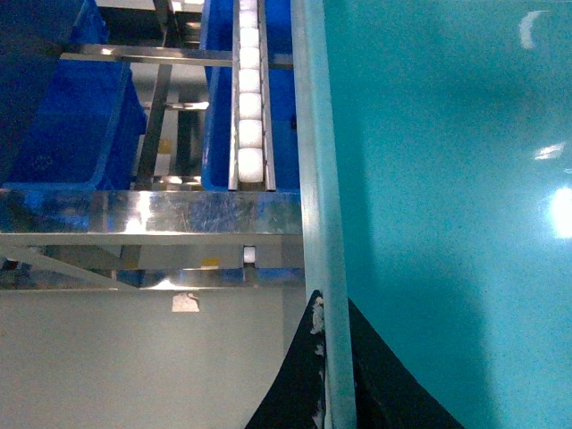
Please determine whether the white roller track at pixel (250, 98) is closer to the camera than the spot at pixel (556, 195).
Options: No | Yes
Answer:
No
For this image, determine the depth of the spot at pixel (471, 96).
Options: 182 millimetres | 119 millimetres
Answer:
182 millimetres
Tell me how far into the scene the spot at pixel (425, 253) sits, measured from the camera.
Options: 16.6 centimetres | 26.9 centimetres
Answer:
16.6 centimetres
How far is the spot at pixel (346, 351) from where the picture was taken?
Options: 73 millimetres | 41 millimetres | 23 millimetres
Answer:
73 millimetres
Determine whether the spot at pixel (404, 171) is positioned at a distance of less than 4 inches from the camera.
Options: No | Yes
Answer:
No
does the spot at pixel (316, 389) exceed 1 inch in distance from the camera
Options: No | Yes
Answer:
Yes
